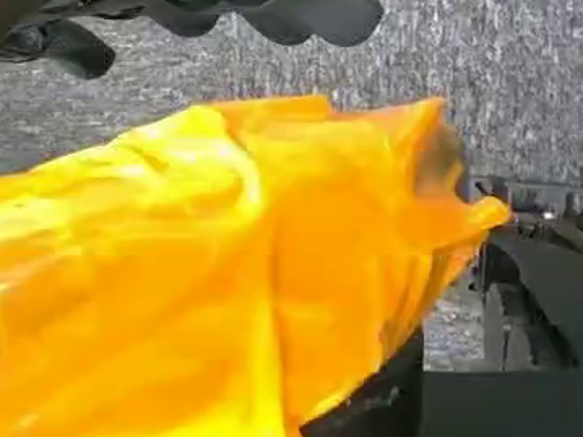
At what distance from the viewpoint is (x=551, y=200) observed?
602 mm

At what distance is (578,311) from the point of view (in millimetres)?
331

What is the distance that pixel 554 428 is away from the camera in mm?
201

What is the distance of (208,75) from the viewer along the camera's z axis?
2.534ft

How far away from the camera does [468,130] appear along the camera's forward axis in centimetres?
64.1

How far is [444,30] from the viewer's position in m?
0.641

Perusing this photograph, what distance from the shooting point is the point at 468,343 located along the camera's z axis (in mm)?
670

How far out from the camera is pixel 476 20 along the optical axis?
2.057 ft
